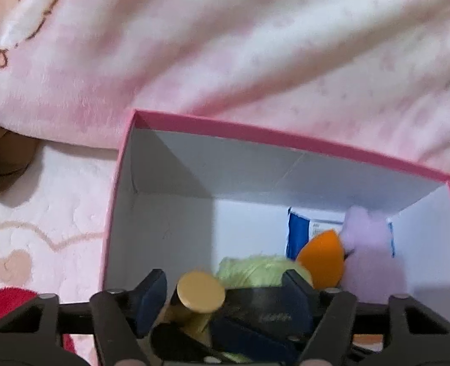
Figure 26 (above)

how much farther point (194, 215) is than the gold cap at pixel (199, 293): 13 cm
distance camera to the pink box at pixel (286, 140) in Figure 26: 21 cm
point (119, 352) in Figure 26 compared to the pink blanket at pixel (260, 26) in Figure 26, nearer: point (119, 352) in Figure 26
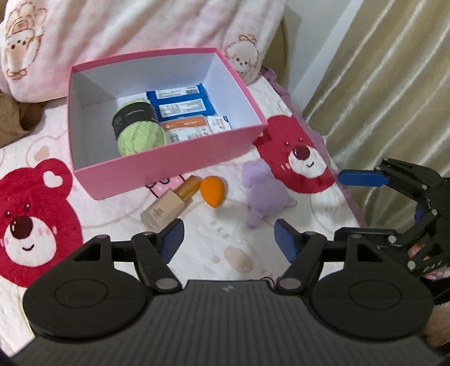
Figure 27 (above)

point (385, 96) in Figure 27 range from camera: 53 cm
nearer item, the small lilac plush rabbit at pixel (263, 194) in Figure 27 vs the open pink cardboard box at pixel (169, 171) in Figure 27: the open pink cardboard box
